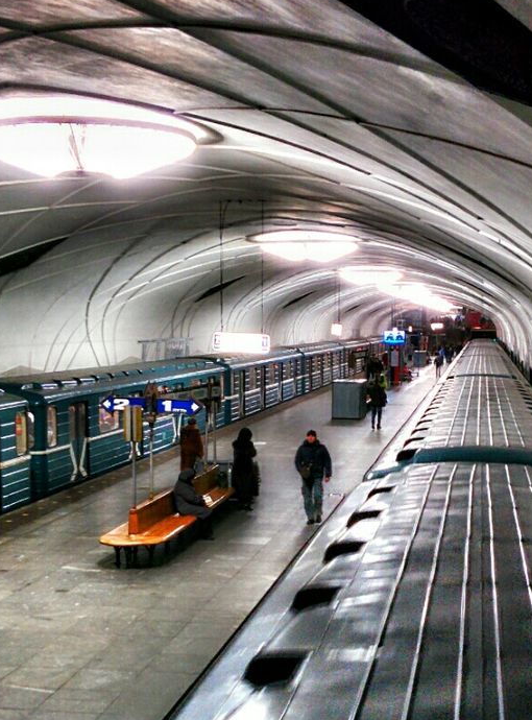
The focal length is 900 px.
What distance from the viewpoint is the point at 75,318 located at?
2972cm

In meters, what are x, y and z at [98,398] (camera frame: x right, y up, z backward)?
(-3.33, -0.80, -18.36)

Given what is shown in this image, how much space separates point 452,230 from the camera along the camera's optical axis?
15.0 metres

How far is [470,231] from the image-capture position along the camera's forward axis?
13.6 m

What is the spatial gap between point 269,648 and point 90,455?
1543cm

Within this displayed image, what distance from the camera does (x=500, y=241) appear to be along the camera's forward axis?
12913 mm

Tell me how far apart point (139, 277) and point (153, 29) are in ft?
76.1

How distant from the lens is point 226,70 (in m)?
8.05

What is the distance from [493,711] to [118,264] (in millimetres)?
25255

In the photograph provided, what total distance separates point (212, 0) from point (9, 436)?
10.6 meters

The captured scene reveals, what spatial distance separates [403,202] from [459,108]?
8.03 m

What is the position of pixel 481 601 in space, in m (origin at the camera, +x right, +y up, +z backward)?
(0.96, -1.08, -3.86)

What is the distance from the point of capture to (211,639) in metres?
9.19

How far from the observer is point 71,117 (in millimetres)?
11189

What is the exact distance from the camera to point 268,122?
397 inches

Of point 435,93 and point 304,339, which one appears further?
point 304,339

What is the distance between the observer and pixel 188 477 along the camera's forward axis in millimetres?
13679

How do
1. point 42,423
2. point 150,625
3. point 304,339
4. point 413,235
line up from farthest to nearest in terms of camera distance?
1. point 304,339
2. point 413,235
3. point 42,423
4. point 150,625

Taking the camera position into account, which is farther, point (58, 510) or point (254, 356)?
point (254, 356)

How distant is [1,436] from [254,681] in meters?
12.4

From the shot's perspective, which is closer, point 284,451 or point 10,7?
point 10,7

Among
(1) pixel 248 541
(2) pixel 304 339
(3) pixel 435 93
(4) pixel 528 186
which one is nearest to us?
(3) pixel 435 93

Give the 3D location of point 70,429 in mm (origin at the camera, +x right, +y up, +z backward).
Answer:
(-3744, -1371, -17607)
